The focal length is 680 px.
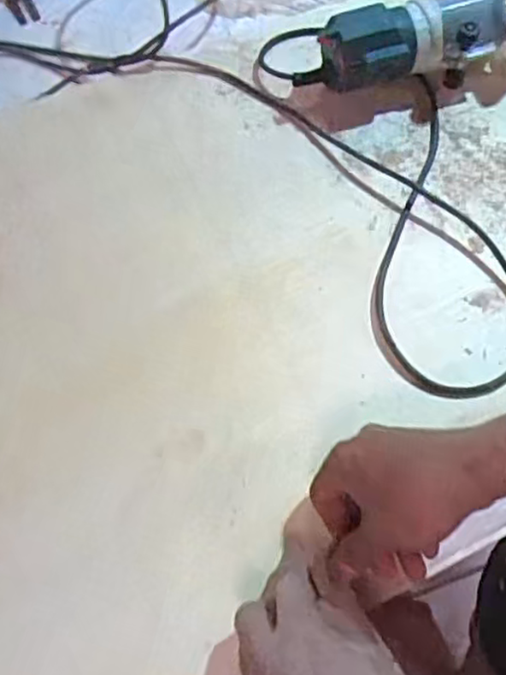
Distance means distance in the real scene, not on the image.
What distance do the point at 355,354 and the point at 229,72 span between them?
31.9 cm

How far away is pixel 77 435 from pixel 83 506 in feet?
0.168

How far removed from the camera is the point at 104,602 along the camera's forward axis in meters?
0.475

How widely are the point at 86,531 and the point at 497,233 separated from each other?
41.3cm

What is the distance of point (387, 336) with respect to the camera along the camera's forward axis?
55.0 centimetres

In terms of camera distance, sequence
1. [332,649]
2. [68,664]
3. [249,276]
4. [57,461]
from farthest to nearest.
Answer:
1. [249,276]
2. [57,461]
3. [68,664]
4. [332,649]

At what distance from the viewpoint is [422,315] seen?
559 millimetres

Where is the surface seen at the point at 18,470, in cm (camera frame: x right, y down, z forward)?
(-17.2, 9.6, 50.4)

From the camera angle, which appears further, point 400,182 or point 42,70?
point 42,70

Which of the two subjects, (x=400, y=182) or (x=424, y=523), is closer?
(x=424, y=523)

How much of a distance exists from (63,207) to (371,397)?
0.314 meters

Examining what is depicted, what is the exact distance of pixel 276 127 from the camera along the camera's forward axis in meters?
0.628

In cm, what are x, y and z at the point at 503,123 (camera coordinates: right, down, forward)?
(24.1, -20.6, 64.1)

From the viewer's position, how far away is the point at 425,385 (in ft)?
1.748

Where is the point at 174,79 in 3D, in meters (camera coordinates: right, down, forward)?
(-0.078, -0.255, 0.654)

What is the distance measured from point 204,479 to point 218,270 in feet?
0.580

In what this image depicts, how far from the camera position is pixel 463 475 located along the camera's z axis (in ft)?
1.250

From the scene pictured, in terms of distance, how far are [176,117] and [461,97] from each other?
0.911 ft

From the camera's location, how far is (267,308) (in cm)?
56.2

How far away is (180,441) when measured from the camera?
1.682 ft

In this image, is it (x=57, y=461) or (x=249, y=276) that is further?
(x=249, y=276)

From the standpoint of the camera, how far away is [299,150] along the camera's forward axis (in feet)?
2.032

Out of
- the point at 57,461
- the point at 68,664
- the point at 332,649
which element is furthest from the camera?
the point at 57,461
